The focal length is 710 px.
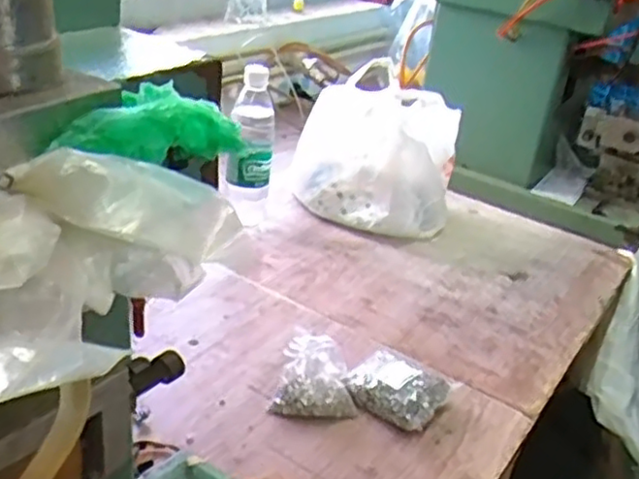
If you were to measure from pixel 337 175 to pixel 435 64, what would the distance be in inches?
12.11

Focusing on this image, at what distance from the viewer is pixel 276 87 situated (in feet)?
4.77

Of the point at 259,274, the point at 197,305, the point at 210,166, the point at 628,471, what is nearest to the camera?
the point at 210,166

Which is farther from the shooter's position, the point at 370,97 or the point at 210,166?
the point at 370,97

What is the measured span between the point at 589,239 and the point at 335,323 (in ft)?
1.70

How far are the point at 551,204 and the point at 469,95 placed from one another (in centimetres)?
22.7

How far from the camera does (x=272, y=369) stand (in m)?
0.75

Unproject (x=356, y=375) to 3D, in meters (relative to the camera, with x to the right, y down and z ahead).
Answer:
(0.038, 0.139, 0.724)

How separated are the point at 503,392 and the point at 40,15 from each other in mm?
669

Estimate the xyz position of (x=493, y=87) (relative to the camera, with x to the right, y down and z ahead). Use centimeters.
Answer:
(27.8, -24.3, 112.9)

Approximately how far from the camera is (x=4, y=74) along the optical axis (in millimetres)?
194

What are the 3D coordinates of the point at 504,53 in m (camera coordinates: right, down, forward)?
(0.286, -0.286, 1.088)

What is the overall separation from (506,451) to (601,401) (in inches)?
16.13

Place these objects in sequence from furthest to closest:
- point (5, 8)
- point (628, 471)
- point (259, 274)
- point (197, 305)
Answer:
point (628, 471)
point (259, 274)
point (197, 305)
point (5, 8)

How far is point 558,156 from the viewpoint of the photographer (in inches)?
47.00

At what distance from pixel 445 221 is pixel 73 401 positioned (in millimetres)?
928

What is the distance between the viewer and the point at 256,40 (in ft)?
4.50

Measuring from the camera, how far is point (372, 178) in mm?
1023

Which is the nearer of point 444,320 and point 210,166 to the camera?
point 210,166

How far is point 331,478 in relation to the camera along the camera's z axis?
0.64 m

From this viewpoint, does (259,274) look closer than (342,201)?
Yes

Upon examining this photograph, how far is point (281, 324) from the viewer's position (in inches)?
32.90

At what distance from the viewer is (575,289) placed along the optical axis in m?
0.98
